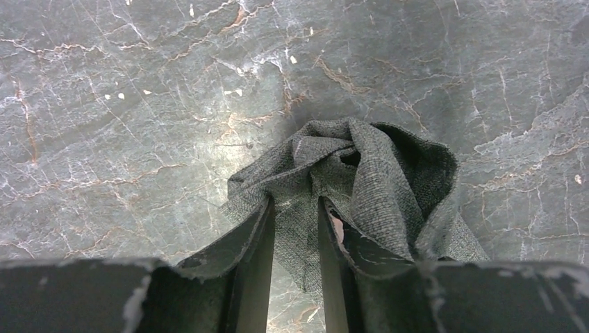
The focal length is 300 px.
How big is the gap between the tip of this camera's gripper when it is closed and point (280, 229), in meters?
0.018

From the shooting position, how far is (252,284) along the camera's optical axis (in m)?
0.075

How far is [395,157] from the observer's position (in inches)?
5.40

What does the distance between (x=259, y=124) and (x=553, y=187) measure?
0.163m

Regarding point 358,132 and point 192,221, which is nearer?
point 358,132

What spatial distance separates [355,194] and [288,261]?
0.069 meters

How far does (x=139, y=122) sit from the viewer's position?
156 millimetres

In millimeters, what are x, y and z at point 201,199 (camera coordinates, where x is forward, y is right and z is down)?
(165, -54, 18)

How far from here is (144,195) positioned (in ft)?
0.542

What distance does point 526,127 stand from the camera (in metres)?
0.154

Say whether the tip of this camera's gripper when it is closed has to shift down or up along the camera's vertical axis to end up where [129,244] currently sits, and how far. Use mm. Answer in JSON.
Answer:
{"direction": "down", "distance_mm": 26}

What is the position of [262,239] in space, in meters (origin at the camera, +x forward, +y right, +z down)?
(0.095, -0.012, 0.023)

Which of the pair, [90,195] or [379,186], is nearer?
[379,186]

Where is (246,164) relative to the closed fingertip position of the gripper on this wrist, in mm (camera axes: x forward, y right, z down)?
(11, -26, -20)

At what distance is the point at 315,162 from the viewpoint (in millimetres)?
136

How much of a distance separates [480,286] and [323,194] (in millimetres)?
115

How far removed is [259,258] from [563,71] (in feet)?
0.564

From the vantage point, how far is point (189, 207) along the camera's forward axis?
0.166 m

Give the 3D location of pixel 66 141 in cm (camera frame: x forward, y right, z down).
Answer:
(15.8, -12.4, -1.4)

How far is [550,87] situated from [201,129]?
0.586ft

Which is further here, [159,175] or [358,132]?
[159,175]

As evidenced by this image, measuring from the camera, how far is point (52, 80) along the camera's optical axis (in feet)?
0.495

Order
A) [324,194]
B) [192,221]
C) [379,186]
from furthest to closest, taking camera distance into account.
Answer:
[192,221]
[324,194]
[379,186]

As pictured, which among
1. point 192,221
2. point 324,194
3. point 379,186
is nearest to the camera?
point 379,186

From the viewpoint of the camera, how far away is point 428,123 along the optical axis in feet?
0.506

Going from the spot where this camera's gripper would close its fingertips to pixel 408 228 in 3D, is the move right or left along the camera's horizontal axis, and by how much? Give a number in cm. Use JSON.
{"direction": "right", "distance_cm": 4.3}

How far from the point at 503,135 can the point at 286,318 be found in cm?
16.1
